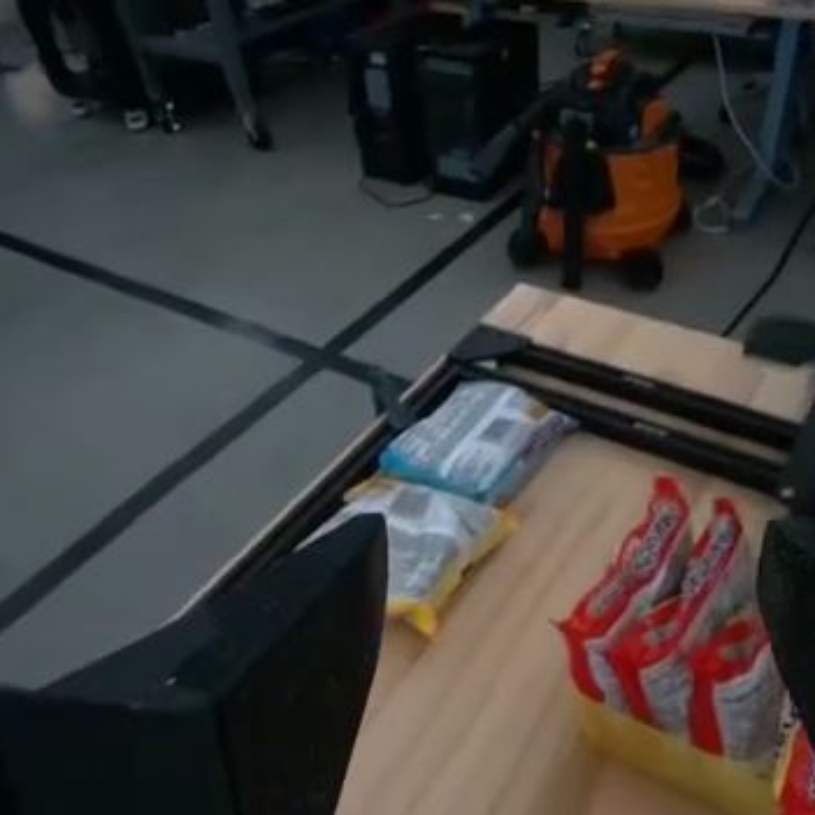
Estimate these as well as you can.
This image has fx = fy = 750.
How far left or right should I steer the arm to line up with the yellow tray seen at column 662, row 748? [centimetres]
right by 6.9
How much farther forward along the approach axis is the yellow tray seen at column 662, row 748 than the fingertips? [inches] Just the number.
8.9
